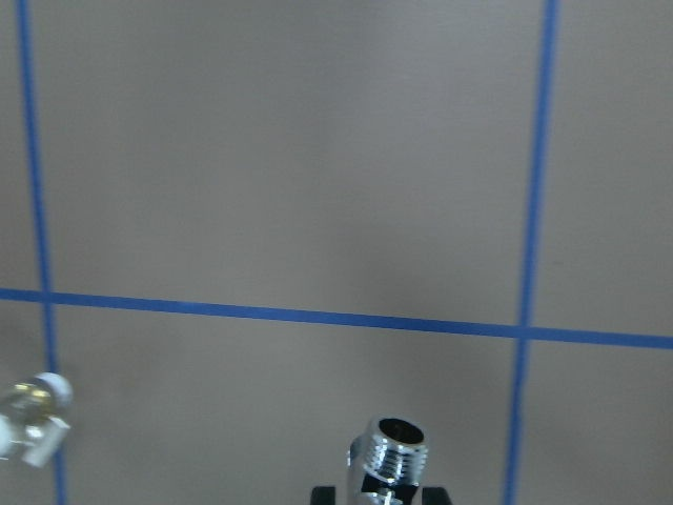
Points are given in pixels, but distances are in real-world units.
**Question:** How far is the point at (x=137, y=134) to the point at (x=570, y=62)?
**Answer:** 32cm

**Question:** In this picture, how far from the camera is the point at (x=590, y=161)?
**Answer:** 35cm

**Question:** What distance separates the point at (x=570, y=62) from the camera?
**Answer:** 34cm

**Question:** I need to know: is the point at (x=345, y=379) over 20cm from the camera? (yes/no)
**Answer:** yes

